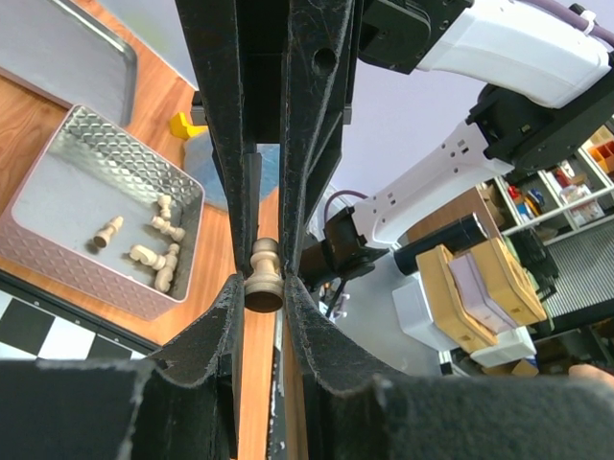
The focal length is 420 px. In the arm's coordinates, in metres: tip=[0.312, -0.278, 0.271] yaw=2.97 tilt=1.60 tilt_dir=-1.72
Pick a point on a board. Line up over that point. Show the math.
Board: pixel (34, 326)
Where the gripper would land: (20, 432)
Error right in the picture ≈ -0.023 m, after correcting for the viewing angle (in raw pixels, the point is right of the landing spot)
Error up in the picture ≈ 0.069 m
Picture right, in the arm's axes = (cos(yaw), sin(yaw)) = (cos(2.97), sin(2.97)) = (-0.985, 0.171)
Picture up, in the arm's axes = (-sin(yaw), cos(yaw)) = (-0.171, -0.985)
Move = error right · picture right + error up · picture up = -0.023 · (-0.985, 0.171) + 0.069 · (-0.171, -0.985) = (0.011, -0.072) m
New position = tip + move = (0.312, -0.278) + (0.011, -0.072) = (0.323, -0.350) m
Length of the move = √(0.011² + (-0.072)²) = 0.073 m
Lined up already (within 0.02 m)? 0.073 ≥ 0.02, so no
